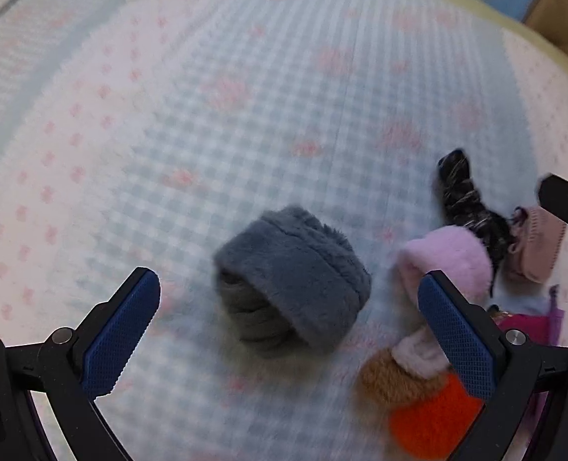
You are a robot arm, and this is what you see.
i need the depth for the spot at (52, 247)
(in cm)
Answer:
About 18.3 cm from the camera.
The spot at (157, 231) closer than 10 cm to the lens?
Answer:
no
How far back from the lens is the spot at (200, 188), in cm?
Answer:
Roughly 21.0 cm from the viewpoint.
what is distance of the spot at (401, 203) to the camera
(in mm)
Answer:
It's roughly 224 mm from the lens.
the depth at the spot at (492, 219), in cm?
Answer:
Maybe 20.5 cm.
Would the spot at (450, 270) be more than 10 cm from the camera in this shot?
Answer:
yes
